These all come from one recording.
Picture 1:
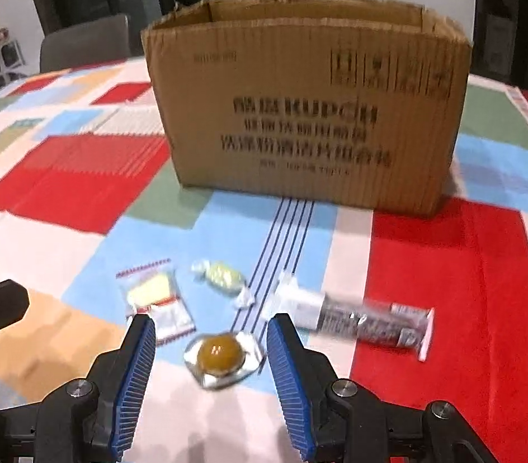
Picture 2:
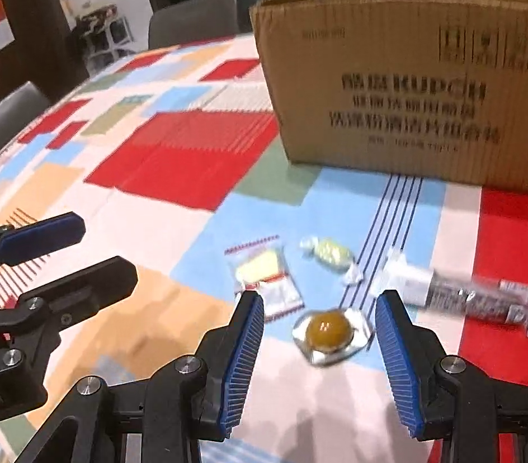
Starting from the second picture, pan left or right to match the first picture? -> Right
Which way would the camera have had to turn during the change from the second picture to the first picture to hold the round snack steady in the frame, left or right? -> Left
